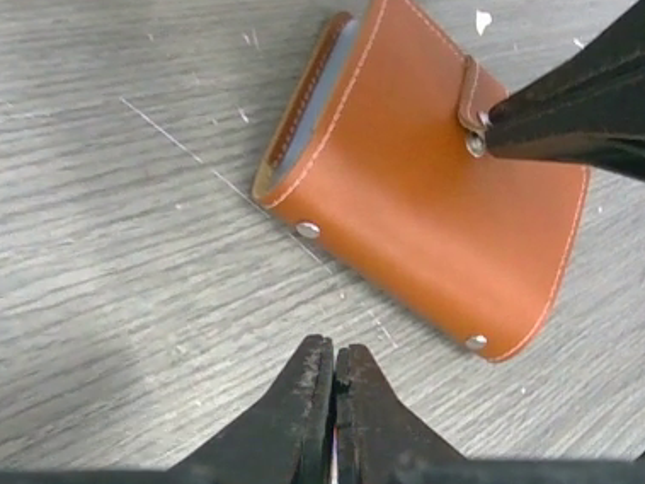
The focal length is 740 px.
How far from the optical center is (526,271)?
0.228 metres

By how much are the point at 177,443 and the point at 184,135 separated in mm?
78

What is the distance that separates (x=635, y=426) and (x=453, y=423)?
116 millimetres

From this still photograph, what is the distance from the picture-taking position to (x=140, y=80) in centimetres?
18.5

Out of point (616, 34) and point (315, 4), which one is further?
point (315, 4)

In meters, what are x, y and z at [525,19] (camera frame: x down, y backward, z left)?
(-0.087, -0.288, -0.080)

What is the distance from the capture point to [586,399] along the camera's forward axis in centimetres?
28.9

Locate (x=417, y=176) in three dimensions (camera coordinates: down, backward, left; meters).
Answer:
(-0.018, -0.207, -0.027)

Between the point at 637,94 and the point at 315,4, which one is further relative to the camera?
the point at 315,4

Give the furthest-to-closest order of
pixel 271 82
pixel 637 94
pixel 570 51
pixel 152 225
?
pixel 570 51 → pixel 271 82 → pixel 152 225 → pixel 637 94

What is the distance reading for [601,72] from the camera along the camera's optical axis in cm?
17.2

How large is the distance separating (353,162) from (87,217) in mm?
68

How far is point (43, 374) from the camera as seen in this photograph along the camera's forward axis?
0.163 metres

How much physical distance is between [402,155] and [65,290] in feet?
0.311

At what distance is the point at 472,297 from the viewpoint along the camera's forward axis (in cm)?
21.9

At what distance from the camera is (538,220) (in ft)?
0.768

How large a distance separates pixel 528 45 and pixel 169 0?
0.155 meters

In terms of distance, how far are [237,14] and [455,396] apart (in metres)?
0.137

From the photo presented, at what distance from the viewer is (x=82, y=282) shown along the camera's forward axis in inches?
6.71

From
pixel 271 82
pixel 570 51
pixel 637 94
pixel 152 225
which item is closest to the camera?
pixel 637 94

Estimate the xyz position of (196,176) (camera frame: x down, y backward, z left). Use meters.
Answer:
(-0.017, -0.192, 0.032)

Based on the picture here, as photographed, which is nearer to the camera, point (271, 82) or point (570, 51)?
point (271, 82)

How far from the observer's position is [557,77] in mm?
187
